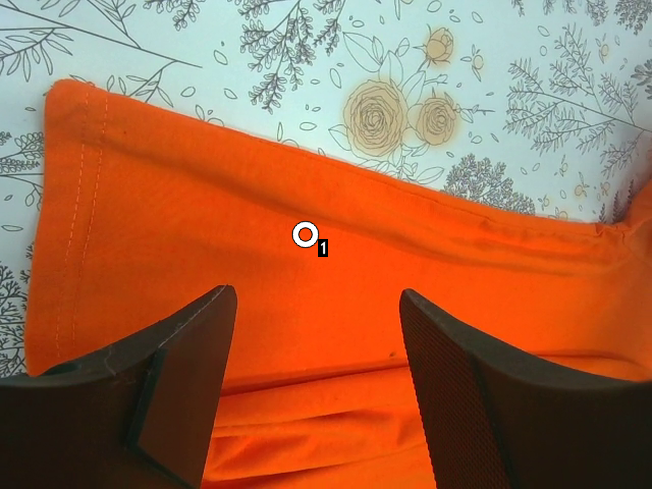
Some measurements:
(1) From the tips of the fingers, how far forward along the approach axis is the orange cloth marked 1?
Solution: 2in
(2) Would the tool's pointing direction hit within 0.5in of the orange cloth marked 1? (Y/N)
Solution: N
